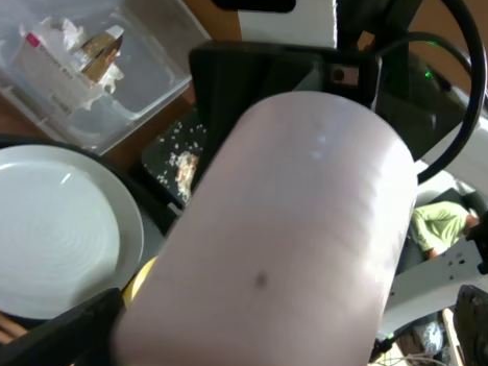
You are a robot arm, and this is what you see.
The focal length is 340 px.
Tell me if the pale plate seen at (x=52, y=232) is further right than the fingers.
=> No
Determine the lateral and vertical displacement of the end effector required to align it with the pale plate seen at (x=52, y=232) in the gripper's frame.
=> 25.7 cm left / 13.0 cm down
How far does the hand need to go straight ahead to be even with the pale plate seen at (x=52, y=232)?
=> Roughly 22.9 cm
